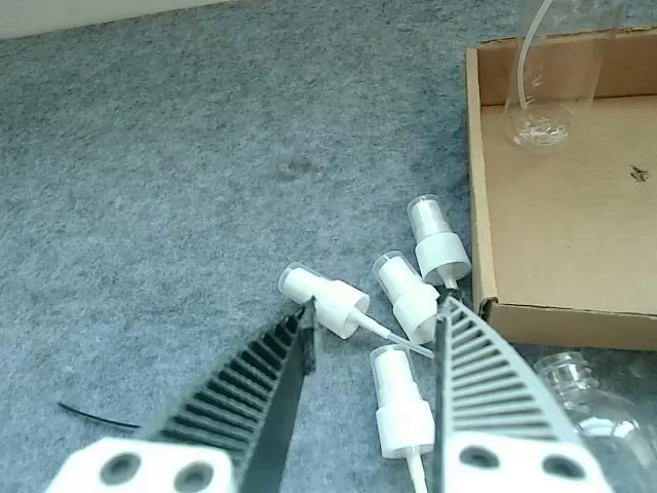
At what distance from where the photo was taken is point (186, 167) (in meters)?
0.303

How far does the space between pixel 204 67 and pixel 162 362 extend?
0.758 ft

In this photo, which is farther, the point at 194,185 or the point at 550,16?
the point at 194,185

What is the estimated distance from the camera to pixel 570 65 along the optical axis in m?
0.219

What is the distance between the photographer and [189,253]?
0.265 metres

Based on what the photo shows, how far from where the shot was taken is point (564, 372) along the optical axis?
182mm

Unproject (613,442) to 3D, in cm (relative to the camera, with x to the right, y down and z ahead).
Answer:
(10.9, 7.5, 17.7)

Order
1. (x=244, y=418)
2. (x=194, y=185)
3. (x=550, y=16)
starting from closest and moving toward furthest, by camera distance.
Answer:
1. (x=244, y=418)
2. (x=550, y=16)
3. (x=194, y=185)

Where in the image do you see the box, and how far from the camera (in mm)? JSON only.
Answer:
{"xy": [481, 205], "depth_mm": 194}

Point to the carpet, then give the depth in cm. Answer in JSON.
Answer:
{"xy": [155, 185], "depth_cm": 30.0}

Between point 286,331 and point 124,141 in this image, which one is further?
point 124,141

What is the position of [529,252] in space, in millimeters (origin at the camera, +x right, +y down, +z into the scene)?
(97, 3, 223)

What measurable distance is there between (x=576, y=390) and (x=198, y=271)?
0.190 meters

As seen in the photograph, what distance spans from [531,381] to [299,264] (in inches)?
6.45

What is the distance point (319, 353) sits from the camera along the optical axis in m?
0.218

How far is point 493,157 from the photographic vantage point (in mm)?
257

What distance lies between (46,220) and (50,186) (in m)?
0.030

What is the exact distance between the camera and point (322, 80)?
32.2 cm

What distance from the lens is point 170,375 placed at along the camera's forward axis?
0.228 m
